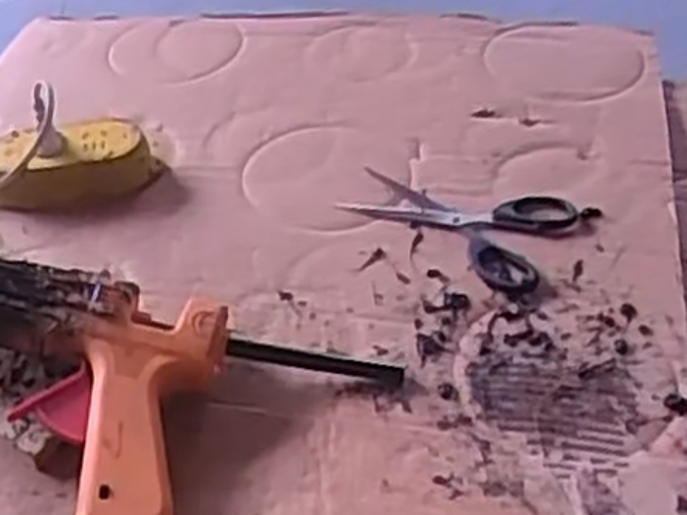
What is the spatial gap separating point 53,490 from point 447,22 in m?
0.51

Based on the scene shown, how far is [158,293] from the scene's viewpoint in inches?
26.72

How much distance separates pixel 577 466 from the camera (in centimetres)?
57.4

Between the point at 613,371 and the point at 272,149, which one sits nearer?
the point at 613,371

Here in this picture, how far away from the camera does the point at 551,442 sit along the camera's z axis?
0.59 m

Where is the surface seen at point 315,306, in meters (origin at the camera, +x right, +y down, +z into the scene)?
(-0.018, 0.030, 0.662)

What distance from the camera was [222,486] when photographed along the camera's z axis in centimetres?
57.1

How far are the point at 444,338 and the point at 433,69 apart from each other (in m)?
0.29

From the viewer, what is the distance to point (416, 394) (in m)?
0.61

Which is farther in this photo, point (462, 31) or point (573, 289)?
point (462, 31)

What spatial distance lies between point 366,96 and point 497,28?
13.8 centimetres

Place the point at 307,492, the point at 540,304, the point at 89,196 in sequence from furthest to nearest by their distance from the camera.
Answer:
the point at 89,196 → the point at 540,304 → the point at 307,492

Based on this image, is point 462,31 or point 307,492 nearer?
point 307,492

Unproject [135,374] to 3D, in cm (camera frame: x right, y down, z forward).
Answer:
(-11.3, 6.4, 57.8)

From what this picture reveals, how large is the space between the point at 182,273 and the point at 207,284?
0.065ft

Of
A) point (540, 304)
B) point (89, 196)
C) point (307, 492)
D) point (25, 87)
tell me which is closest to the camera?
point (307, 492)

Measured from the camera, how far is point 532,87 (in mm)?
815

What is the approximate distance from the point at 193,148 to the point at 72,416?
0.29m

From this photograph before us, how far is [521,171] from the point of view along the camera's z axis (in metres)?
0.75

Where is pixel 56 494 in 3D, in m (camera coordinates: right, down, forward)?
(-0.154, 0.127, 0.572)

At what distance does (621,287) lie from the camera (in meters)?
0.66

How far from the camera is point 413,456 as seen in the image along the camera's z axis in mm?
580

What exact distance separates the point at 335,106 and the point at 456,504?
14.09 inches
